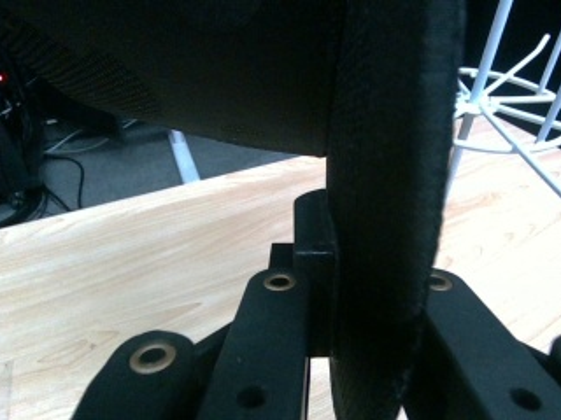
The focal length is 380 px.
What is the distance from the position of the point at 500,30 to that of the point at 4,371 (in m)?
0.409

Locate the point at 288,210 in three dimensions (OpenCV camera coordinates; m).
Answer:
(0.010, 0.001, 0.450)

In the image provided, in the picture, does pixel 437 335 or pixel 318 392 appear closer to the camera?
pixel 437 335

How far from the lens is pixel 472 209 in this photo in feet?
1.461

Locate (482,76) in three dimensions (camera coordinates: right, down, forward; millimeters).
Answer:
(108, -71, 196)

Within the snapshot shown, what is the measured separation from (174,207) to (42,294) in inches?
6.27

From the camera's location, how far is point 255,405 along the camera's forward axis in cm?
5.1

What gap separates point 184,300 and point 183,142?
1.479 metres

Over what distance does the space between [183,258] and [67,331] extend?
0.386 feet

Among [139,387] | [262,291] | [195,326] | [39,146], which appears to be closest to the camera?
[139,387]

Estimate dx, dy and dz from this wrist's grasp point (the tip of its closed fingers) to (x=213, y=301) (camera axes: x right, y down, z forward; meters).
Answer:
(-0.077, 0.077, 0.240)

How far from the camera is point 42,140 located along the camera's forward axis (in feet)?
5.464

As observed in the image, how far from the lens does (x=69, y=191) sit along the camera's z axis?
4.907ft

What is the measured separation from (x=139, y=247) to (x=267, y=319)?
0.374 meters

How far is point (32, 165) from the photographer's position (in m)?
1.429

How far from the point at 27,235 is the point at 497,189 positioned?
562 millimetres

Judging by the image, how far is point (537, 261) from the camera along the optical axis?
380 mm

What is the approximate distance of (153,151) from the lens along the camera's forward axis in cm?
171.3

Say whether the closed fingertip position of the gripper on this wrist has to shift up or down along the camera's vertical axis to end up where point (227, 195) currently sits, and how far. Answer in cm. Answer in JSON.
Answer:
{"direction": "up", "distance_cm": 2.6}

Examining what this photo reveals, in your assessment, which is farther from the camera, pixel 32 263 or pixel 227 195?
pixel 227 195

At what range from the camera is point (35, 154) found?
1.527 meters

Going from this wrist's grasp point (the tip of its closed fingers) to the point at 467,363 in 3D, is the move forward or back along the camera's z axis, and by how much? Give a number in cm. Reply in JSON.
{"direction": "back", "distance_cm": 5.9}

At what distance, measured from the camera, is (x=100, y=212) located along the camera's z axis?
1.501 ft

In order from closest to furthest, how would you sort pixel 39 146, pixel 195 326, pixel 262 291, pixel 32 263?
pixel 262 291
pixel 195 326
pixel 32 263
pixel 39 146

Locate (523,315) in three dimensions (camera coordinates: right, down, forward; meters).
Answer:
(0.219, 0.096, 0.330)

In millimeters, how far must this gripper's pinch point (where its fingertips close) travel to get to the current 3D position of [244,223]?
328

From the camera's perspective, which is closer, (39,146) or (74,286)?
(74,286)
